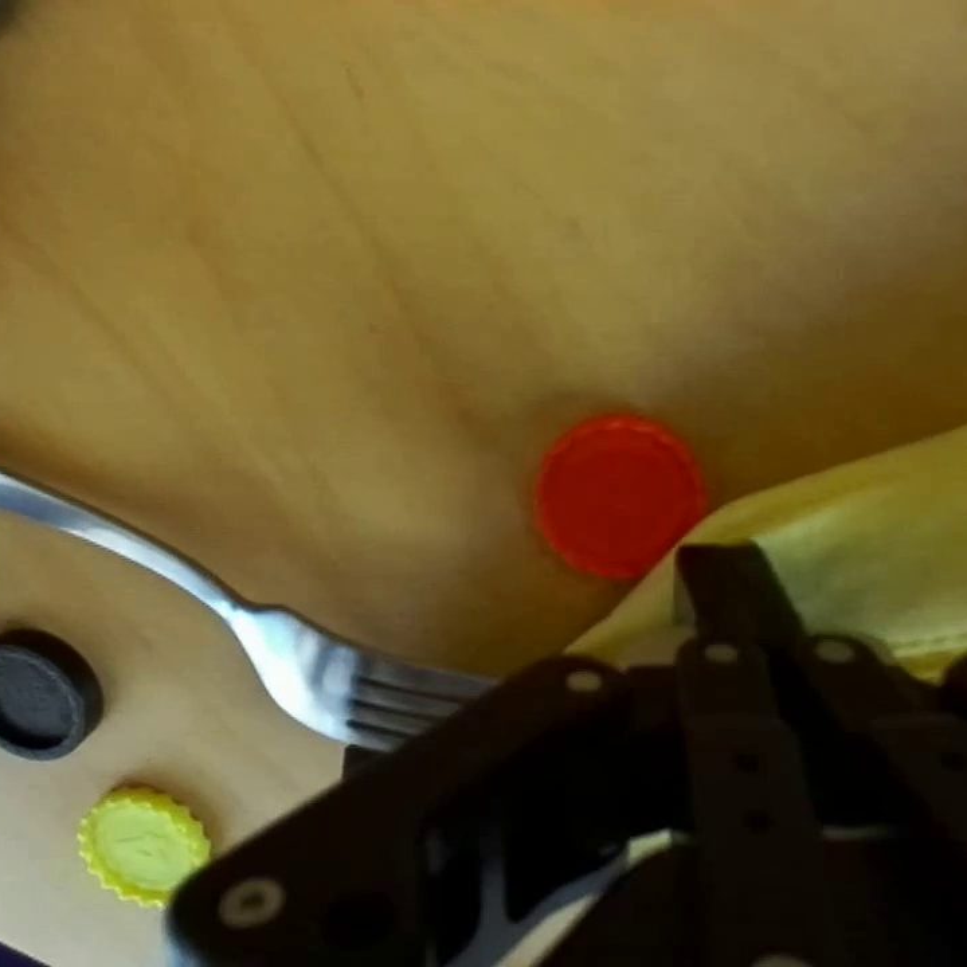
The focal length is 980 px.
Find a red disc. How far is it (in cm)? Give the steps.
Pixel: (618, 481)
Edge pixels: (557, 552), (673, 436)
Apparent size = √((673 - 557)² + (552 - 436)²) = 164 px
Real size ≈ 3.1 cm
Depth = focal length × real size / apparent size = 980 × 3.1 / 164 = 18.5 cm
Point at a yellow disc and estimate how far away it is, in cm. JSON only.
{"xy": [141, 830], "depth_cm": 23.7}
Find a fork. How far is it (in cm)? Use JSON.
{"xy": [361, 696], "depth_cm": 20.6}
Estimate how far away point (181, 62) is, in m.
0.173
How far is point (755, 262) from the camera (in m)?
0.167
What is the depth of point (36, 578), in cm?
22.1
